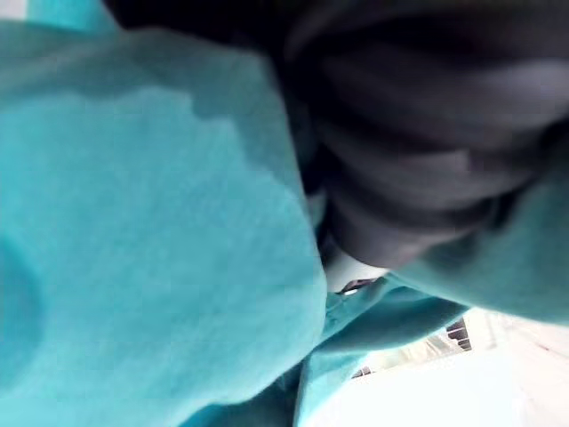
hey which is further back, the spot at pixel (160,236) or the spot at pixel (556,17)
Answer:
The spot at pixel (160,236) is deeper.
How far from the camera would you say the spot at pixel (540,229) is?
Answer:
The depth is 61 millimeters.
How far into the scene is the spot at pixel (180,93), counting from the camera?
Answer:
62 millimeters or so.
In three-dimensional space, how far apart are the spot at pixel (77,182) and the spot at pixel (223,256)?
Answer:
Somewhere around 34 millimeters.
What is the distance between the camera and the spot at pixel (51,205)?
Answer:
Roughly 53 millimeters from the viewpoint.
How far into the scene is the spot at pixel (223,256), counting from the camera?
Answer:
I'd say 68 millimeters.
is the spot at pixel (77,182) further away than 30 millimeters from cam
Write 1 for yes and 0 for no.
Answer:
1
